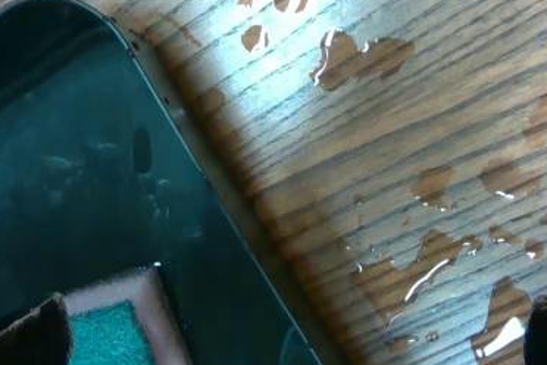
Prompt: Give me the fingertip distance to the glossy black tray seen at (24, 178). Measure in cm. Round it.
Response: 13 cm away.

